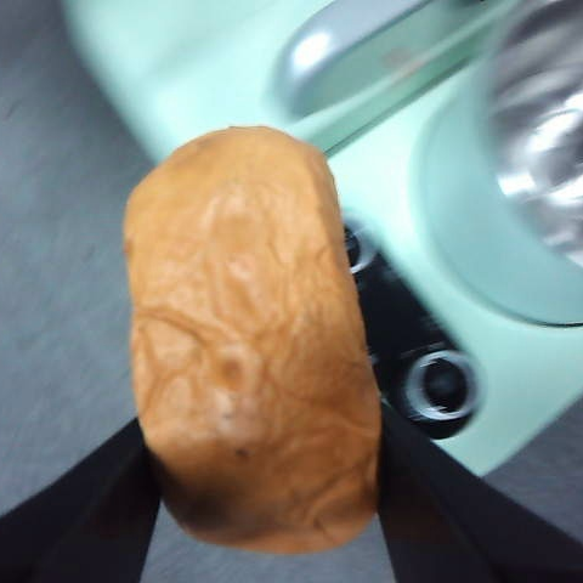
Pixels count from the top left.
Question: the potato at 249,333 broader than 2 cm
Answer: Yep

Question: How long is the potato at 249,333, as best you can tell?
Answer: 8.6 cm

